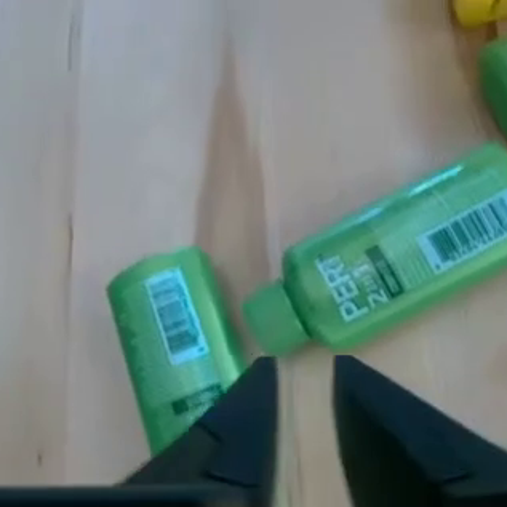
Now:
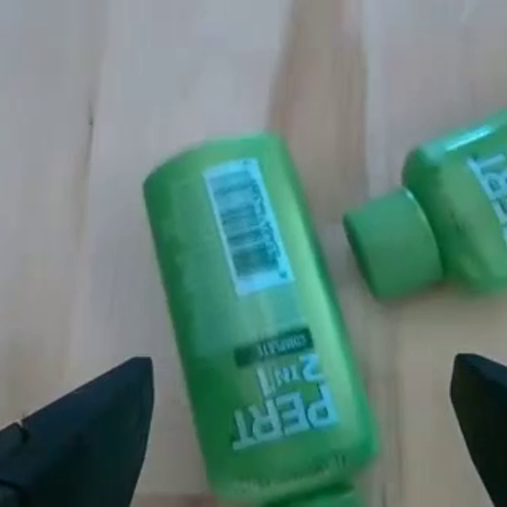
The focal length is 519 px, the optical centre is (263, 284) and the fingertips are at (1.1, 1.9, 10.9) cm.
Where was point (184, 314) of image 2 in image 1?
[138, 379]
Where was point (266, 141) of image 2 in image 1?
[188, 252]
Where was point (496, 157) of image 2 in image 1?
[333, 257]
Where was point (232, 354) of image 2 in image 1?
[170, 405]
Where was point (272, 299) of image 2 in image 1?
[194, 367]
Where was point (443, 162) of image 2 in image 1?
[301, 262]
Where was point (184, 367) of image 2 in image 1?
[142, 415]
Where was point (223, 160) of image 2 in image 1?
[157, 271]
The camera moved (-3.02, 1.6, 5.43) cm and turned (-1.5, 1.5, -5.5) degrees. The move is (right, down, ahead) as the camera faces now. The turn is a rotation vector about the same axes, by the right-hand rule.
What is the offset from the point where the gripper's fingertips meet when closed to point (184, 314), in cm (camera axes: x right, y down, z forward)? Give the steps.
In image 1: (138, 379)
Lens distortion: small
With the camera's turn undone = (138, 379) rotated by (1.5, -1.5, 5.5) degrees = (116, 353)
Shift in x = 116 − 184 = -68 px
Pixels from centre = 116 − 263 = -147 px
Depth = (focal length × move right − pixels from centre × move ahead) / shift = (519 × (-3.02) − (-147) × 5.43) / (-68) = (-1567.38 − (-798.21)) / (-68) = -769.17 / (-68) = 11.3 cm
Right of the camera = (x − centre x) × depth / focal length = (184 − 263) × 11.3 / 519 = -1.7 cm
Down from the camera = (y − centre y) × depth / focal length = (314 − 284) × 11.3 / 519 = 0.7 cm
Offset = (right, down, depth) − fingertips = (-1.7, 0.7, 11.3) − (1.1, 1.9, 10.9) = (-2.8, -1.2, 0.4) cm
If I closed now, would that point be between the fingertips? maybe
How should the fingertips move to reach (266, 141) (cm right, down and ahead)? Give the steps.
In image 1: (188, 252)
Lens distortion: small
With the camera's turn undone = (188, 252) rotated by (1.5, -1.5, 5.5) degrees = (178, 230)
Shift in y = 230 − 141 = 89 px
Pixels from centre = 230 − 284 = -54 px
Depth = (focal length × move down − pixels from centre × move ahead) / shift = (519 × 1.6 − (-54) × 5.43) / 89 = (830.4 − (-293.22)) / 89 = 1123.62 / 89 = 12.6 cm
Right of the camera = (x − centre x) × depth / focal length = (266 − 263) × 12.6 / 519 = 0.1 cm
Down from the camera = (y − centre y) × depth / focal length = (141 − 284) × 12.6 / 519 = -3.5 cm
Offset = (right, down, depth) − fingertips = (0.1, -3.5, 12.6) − (1.1, 1.9, 10.9) = (-1.0, -5.4, 1.7) cm
If I closed now, would that point be between the fingertips? no
